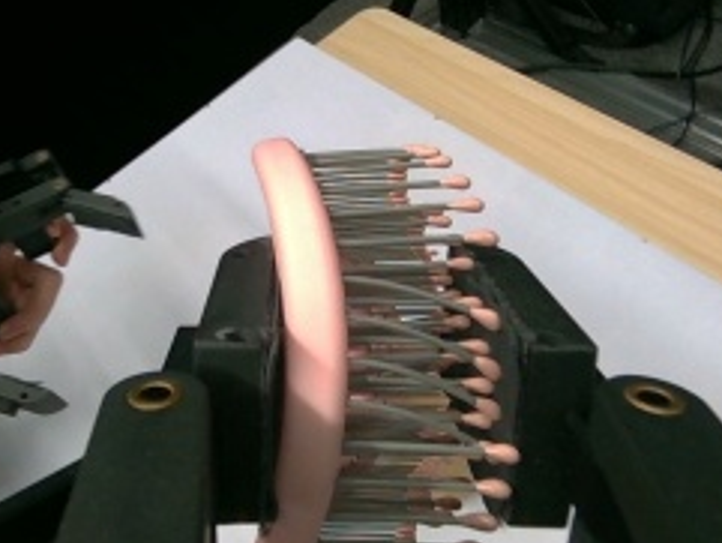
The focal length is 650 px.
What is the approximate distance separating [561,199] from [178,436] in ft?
1.546

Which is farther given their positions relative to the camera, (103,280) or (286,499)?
(103,280)

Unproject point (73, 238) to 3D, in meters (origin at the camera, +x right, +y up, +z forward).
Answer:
(-0.165, 0.019, 0.359)

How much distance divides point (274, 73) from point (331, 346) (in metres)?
0.611

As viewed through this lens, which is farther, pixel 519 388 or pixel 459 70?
pixel 459 70

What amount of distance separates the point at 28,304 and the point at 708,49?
1.547 metres

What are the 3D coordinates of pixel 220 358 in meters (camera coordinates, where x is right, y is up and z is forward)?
(-0.016, -0.010, 0.074)

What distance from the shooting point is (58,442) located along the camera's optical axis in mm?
472

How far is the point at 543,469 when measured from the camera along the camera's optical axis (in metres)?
0.083

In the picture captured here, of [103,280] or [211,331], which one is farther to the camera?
[103,280]

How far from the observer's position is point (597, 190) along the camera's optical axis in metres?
0.524

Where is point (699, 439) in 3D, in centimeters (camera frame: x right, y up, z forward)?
(3.2, -1.6, 6.7)

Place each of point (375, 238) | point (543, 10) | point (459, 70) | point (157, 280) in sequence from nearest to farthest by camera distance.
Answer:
point (375, 238) → point (157, 280) → point (459, 70) → point (543, 10)

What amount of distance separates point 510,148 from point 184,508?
1.779ft

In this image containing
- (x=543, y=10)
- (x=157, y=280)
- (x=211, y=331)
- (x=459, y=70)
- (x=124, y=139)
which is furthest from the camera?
(x=543, y=10)

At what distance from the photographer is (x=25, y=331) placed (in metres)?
0.376

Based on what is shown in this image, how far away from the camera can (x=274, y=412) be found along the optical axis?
8.0cm

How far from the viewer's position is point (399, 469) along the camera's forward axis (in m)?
0.089

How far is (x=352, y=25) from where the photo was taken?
69.8cm

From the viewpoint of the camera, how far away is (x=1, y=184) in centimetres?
32.1

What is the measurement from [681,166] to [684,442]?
1.677 feet

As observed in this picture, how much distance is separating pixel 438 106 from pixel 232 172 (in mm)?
201

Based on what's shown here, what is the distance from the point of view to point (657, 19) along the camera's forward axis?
1.438 metres
